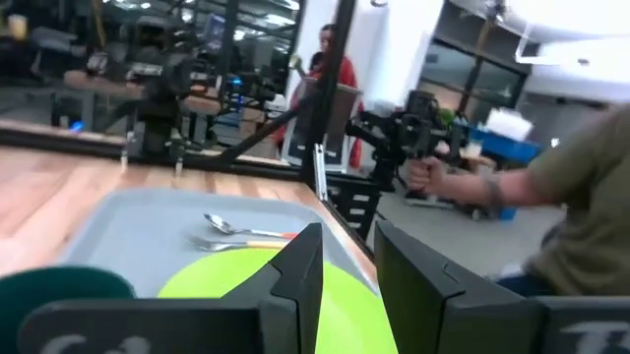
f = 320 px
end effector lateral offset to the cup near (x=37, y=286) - Left 7.0 in.
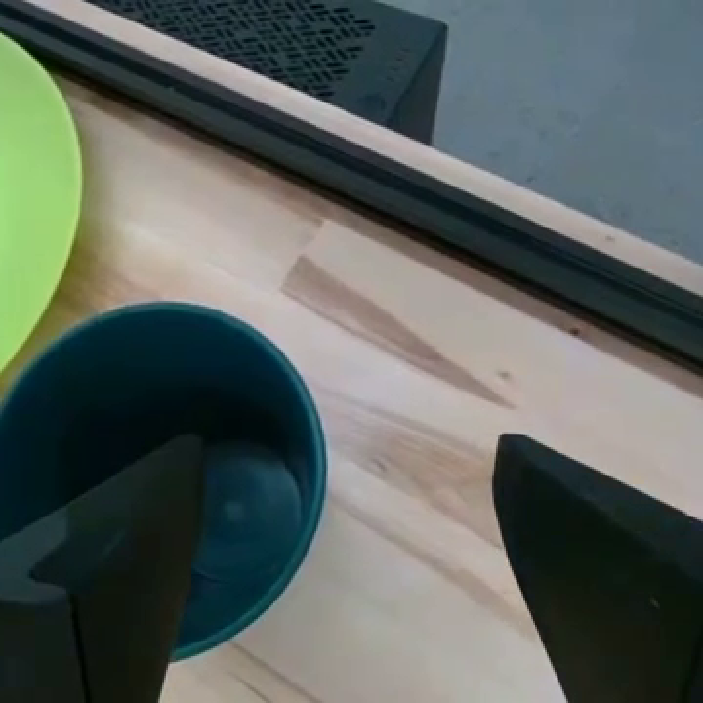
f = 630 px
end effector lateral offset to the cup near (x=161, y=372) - Left 2.0 in.
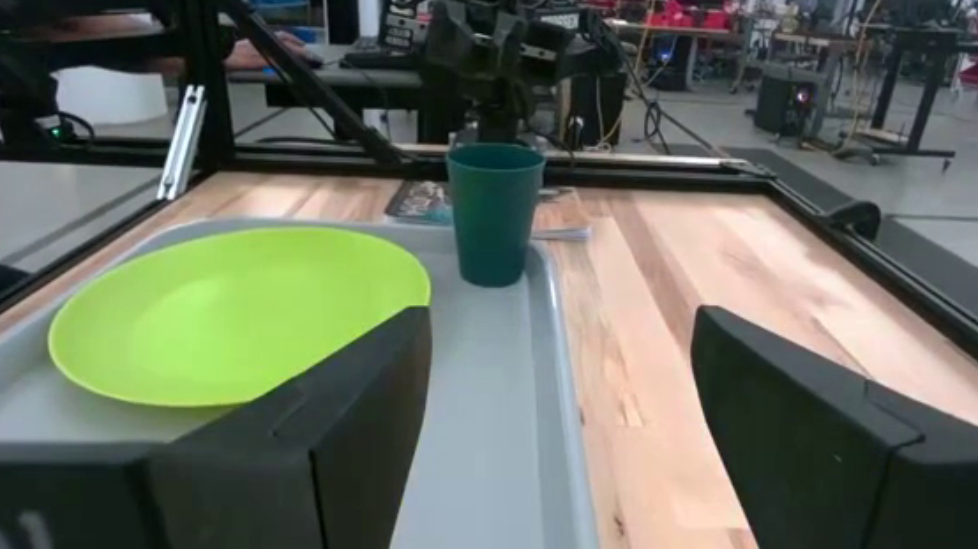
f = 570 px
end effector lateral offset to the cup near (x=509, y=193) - Left 0.5 in.
